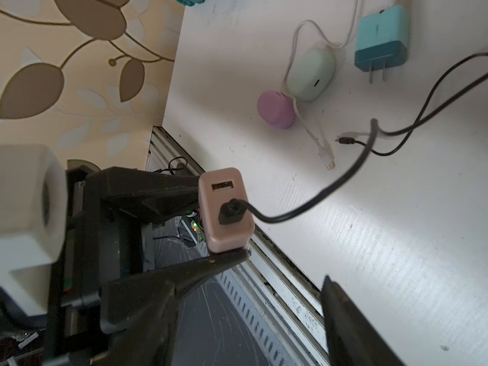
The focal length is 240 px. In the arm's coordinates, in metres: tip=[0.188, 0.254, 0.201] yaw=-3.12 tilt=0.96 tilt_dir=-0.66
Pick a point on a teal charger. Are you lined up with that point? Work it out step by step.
Teal charger: at (382, 45)
Where the gripper would land if it went straight down: (401, 232)
Error right in the image ~ -0.003 m
Error up in the image ~ 0.161 m
Image right, in the arm's axes = (cos(yaw), sin(yaw)) = (cos(-3.12), sin(-3.12)) = (-1.000, -0.022)
Image up, in the arm's axes = (-sin(yaw), cos(yaw)) = (0.022, -1.000)
Move = error right * image right + error up * image up = -0.003 * (-1.000, -0.022) + 0.161 * (0.022, -1.000) = (0.007, -0.161) m
Goal = tip + move = (0.188, 0.254) + (0.007, -0.161) = (0.195, 0.093) m
Distance to move = sqrt(0.007**2 + (-0.161)**2) = 0.161 m
Lined up (within 0.02 m)? 0.161 >= 0.02, so no
